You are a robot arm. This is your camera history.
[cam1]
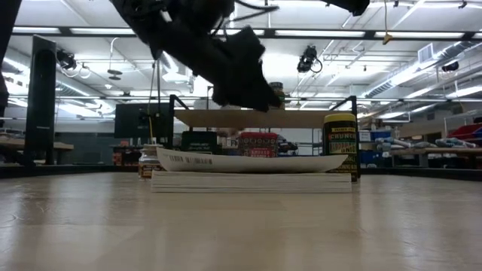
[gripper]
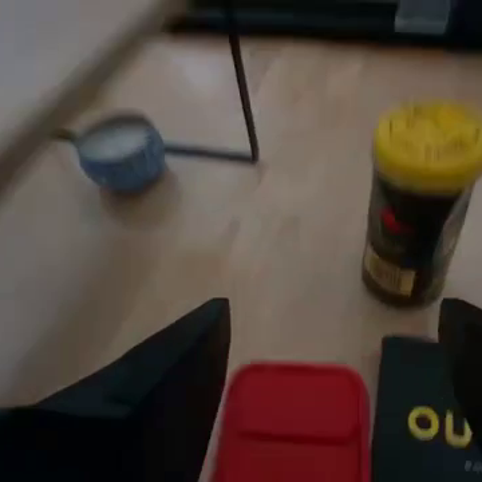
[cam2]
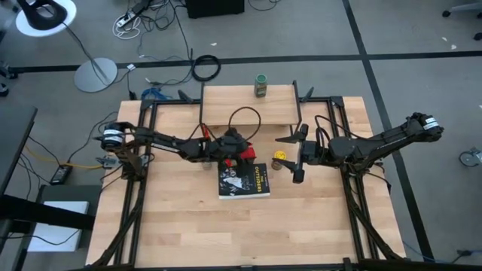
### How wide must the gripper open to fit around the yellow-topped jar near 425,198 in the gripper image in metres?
0.043

